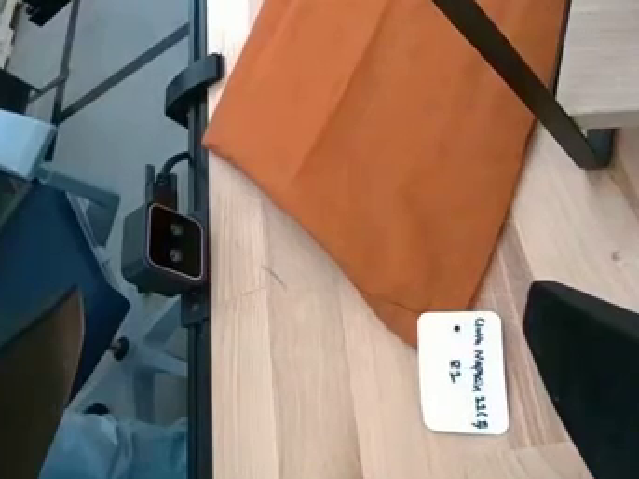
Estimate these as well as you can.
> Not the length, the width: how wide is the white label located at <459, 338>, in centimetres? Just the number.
3.4
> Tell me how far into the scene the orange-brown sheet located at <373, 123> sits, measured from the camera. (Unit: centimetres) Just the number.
33.4
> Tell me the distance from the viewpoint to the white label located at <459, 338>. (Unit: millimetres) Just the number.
255
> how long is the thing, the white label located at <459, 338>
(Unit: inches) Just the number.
1.9
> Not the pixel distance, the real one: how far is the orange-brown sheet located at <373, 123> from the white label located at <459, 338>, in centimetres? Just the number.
13.0
